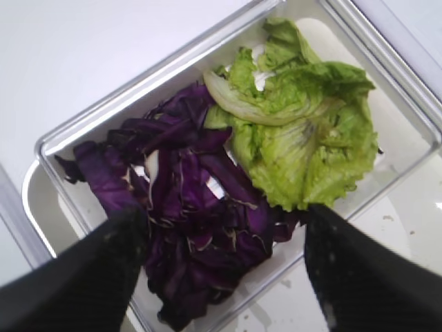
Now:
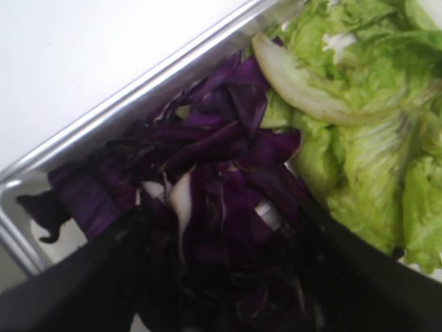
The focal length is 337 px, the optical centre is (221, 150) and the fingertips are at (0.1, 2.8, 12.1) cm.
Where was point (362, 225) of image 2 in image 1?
[272, 188]
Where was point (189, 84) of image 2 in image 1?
[163, 100]
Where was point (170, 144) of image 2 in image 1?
[148, 132]
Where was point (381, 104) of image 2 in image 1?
[290, 114]
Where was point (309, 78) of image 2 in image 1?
[238, 95]
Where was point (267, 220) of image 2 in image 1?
[215, 192]
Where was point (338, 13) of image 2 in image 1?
[263, 59]
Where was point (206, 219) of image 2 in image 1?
[171, 186]
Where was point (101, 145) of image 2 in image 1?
[105, 132]
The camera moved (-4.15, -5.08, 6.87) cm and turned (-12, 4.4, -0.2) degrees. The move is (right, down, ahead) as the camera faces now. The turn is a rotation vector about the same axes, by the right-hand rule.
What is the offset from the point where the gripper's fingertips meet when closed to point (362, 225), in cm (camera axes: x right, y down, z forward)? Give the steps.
In image 1: (272, 188)
Lens distortion: small
Without the rotation = (272, 188) rotated by (12, -4.4, 0.2) degrees = (246, 117)
Disparity in x = 246 - 362 = -116 px
Pixels from centre = 246 - 221 = 25 px
Depth = (focal length × move right - pixels from centre × move ahead) / disparity = (337 × (-4.15) - 25 × 6.87) / (-116) = (-1398.55 - 171.75) / (-116) = -1570.3 / (-116) = 13.5 cm
Right of the camera = (x - centre x) × depth / focal length = (362 - 221) × 13.5 / 337 = 5.6 cm
Down from the camera = (y - centre y) × depth / focal length = (225 - 150) × 13.5 / 337 = 3.0 cm
Offset = (right, down, depth) - fingertips = (5.6, 3.0, 13.5) - (0.1, 2.8, 12.1) = (5.5, 0.2, 1.4) cm
Would the fingertips close on that exact spot? no
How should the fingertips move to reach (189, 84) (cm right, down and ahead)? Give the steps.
In image 1: (163, 100)
Lens distortion: small
Without the rotation = (163, 100) rotated by (12, -4.4, 0.2) degrees = (132, 23)
Disparity in y = 23 - 84 = -61 px
Pixels from centre = 23 - 150 = -127 px
Depth = (focal length × move down - pixels from centre × move ahead) / disparity = (337 × (-5.08) - (-127) × 6.87) / (-61) = (-1711.96 - (-872.49)) / (-61) = -839.47 / (-61) = 13.8 cm
Right of the camera = (x - centre x) × depth / focal length = (189 - 221) × 13.8 / 337 = -1.3 cm
Down from the camera = (y - centre y) × depth / focal length = (84 - 150) × 13.8 / 337 = -2.7 cm
Offset = (right, down, depth) - fingertips = (-1.3, -2.7, 13.8) - (0.1, 2.8, 12.1) = (-1.4, -5.5, 1.7) cm
Would the fingertips close on that exact spot? no
